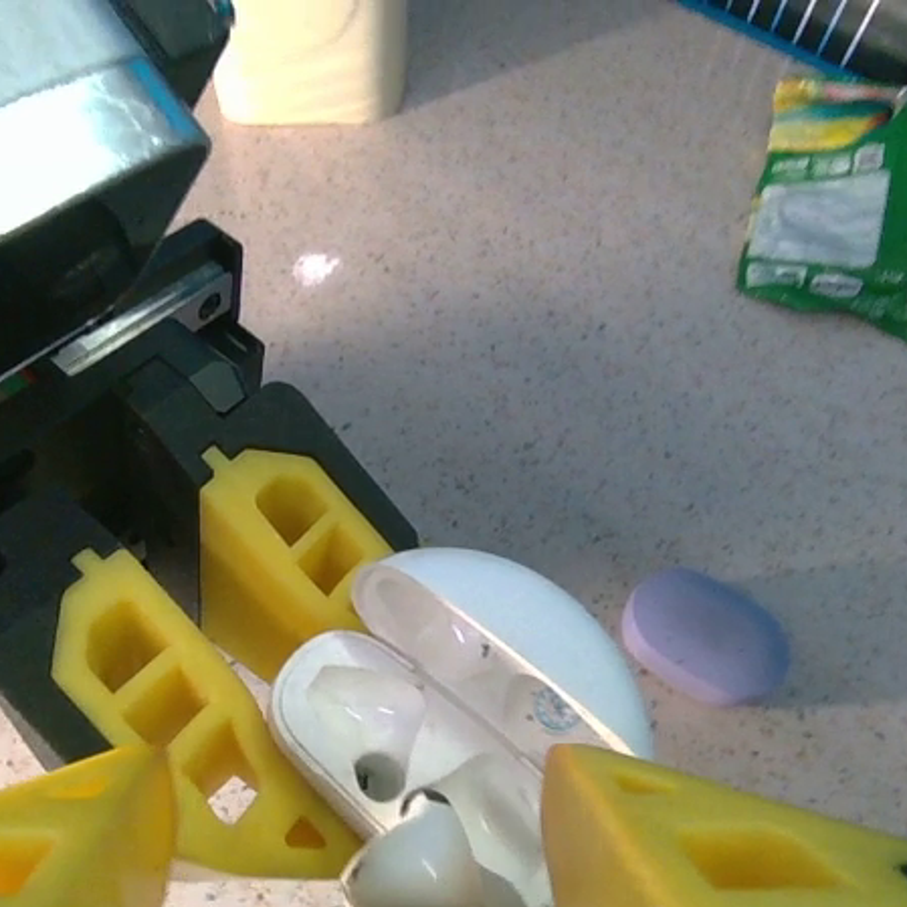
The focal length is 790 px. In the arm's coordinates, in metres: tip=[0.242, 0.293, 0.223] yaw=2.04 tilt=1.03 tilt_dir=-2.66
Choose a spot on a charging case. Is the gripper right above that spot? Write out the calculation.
Charging case: at (506, 667)
Where the gripper would land: (360, 807)
Offset right in the image ≈ 0.020 m
Offset up in the image ≈ 0.015 m
Image right, in the arm's axes = (cos(yaw), sin(yaw)) = (cos(2.04), sin(2.04)) = (-0.452, 0.892)
Image up, in the arm's axes = (-sin(yaw), cos(yaw)) = (-0.892, -0.452)
Move = offset right * image right + offset up * image up = 0.020 * (-0.452, 0.892) + 0.015 * (-0.892, -0.452) = (-0.022, 0.011) m
New position = tip + move = (0.242, 0.293) + (-0.022, 0.011) = (0.220, 0.304) m
Distance to move = sqrt((-0.022)^2 + 0.011^2) = 0.025 m
Lined up (within 0.02 m)? 0.025 >= 0.02, so no
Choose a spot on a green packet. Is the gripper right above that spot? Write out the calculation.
Green packet: at (879, 203)
Where the gripper would land: (360, 807)
Offset right in the image ≈ 0.266 m
Offset up in the image ≈ 0.316 m
Image right, in the arm's axes = (cos(yaw), sin(yaw)) = (cos(2.04), sin(2.04)) = (-0.452, 0.892)
Image up, in the arm's axes = (-sin(yaw), cos(yaw)) = (-0.892, -0.452)
Move = offset right * image right + offset up * image up = 0.266 * (-0.452, 0.892) + 0.316 * (-0.892, -0.452) = (-0.402, 0.094) m
New position = tip + move = (0.242, 0.293) + (-0.402, 0.094) = (-0.160, 0.387) m
Distance to move = sqrt((-0.402)^2 + 0.094^2) = 0.413 m
Lined up (within 0.02 m)? 0.413 >= 0.02, so no
